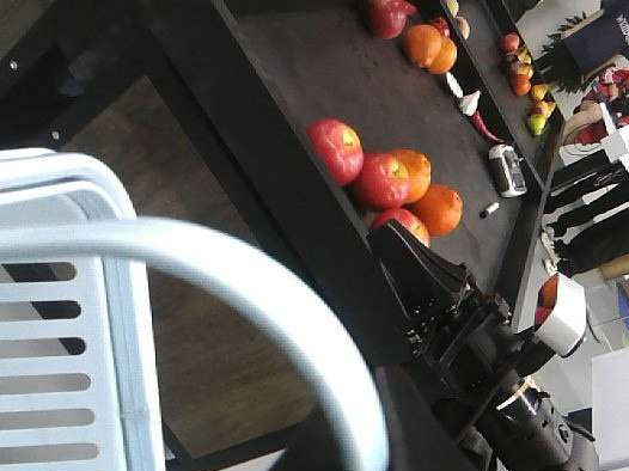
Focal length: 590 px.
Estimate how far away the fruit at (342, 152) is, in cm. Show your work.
Actual span ≈ 9.8 cm
Endpoints: (321, 118), (357, 175)
Apparent span = sqrt((357 - 321)^2 + (175 - 118)^2) = 67 px
Depth = focal length * actual span / apparent span = 590 * 9.8 / 67 = 86.3 cm
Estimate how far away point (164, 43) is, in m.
0.745
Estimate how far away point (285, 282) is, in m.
0.091
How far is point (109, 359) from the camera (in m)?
0.263
